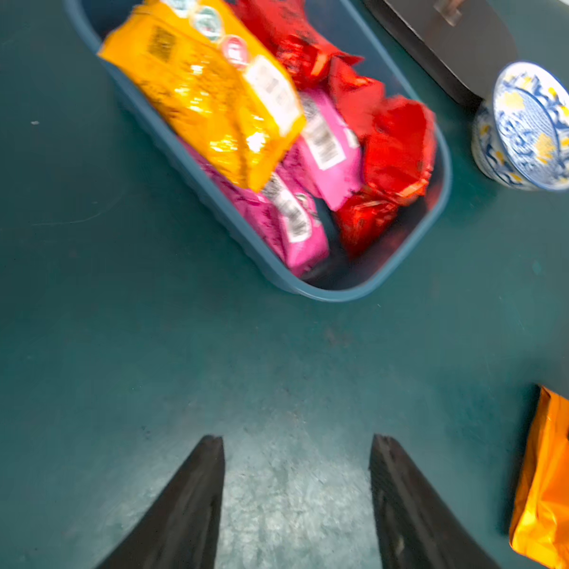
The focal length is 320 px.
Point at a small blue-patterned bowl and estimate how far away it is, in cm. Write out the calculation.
Pixel: (529, 143)
Edges: (504, 185), (564, 88)
Size in pixels = sqrt((564 - 504)^2 + (185 - 88)^2) = 114 px
Real size: about 11.6 cm
Distance from the camera = focal length * real size / size in pixels = 320 * 11.6 / 114 = 32.6 cm
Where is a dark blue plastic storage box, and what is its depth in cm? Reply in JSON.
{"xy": [343, 30], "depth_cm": 23.1}
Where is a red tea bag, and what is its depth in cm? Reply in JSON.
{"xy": [276, 22], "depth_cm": 20.0}
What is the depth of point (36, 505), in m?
0.175
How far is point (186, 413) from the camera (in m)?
0.207
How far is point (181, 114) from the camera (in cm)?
16.8
